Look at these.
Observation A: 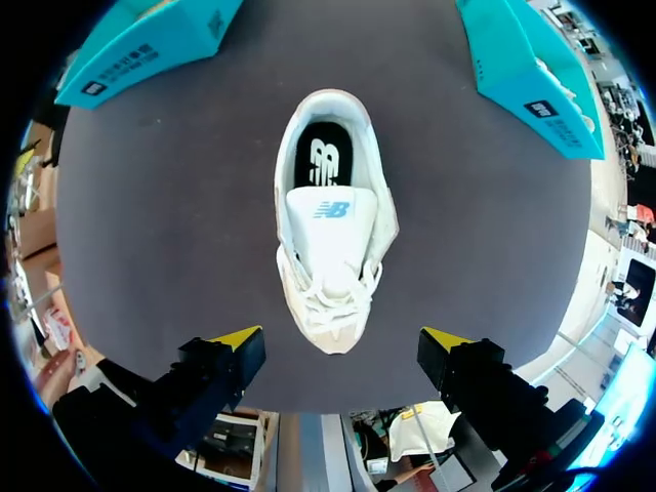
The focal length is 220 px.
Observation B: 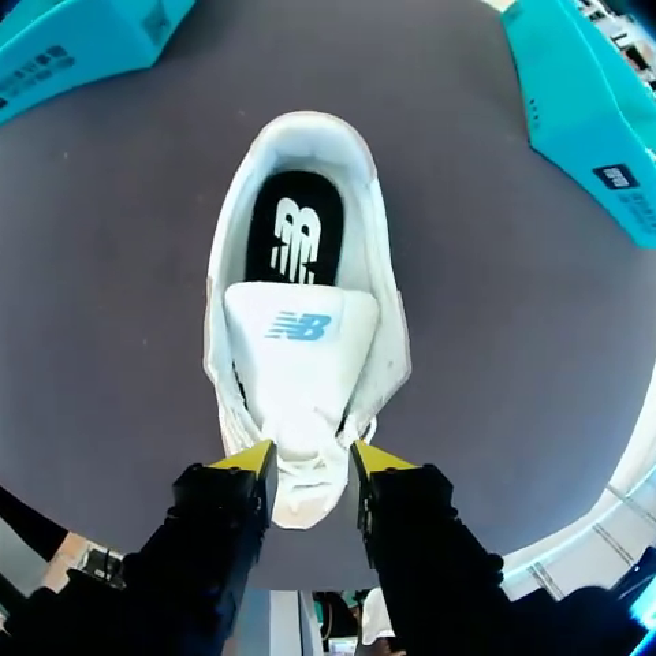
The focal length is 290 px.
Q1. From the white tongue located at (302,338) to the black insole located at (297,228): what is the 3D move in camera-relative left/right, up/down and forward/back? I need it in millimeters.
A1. left: 5 mm / up: 67 mm / forward: 42 mm

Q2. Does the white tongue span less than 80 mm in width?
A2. yes

